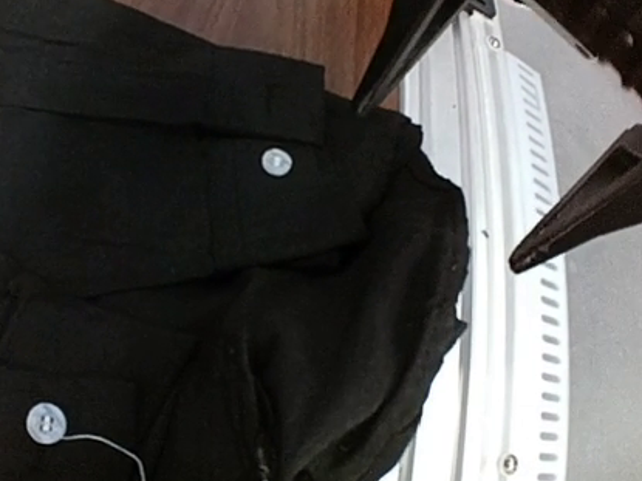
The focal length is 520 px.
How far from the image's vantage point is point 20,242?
0.152m

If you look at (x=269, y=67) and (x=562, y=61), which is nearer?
(x=269, y=67)

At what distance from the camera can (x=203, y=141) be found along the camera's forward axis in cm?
19.8

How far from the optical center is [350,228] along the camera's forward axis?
20.6 cm

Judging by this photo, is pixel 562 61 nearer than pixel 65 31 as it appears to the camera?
No

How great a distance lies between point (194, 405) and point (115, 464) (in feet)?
0.106

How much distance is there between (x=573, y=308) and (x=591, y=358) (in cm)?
3.4

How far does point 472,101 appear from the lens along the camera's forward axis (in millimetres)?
308

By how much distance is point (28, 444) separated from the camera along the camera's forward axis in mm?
133

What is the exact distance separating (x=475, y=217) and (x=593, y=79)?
0.854 feet

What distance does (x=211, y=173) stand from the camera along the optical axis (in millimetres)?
194

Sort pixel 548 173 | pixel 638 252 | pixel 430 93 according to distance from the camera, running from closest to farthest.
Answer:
pixel 430 93
pixel 548 173
pixel 638 252

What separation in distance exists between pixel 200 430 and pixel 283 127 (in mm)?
124

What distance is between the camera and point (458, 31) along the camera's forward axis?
0.330 metres

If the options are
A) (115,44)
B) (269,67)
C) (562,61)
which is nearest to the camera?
(115,44)

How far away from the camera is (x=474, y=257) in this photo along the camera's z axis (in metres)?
0.263

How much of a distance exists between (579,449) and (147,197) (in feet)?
0.868

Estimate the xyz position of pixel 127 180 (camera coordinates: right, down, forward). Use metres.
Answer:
(-0.070, -0.022, 0.178)

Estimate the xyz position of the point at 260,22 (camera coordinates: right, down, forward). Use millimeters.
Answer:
(-29, -110, 246)

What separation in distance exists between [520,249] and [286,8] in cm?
17.5

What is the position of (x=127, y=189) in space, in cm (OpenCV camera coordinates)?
(-6.9, -1.8, 17.7)

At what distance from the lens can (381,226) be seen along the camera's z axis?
0.209 meters

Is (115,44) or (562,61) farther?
(562,61)
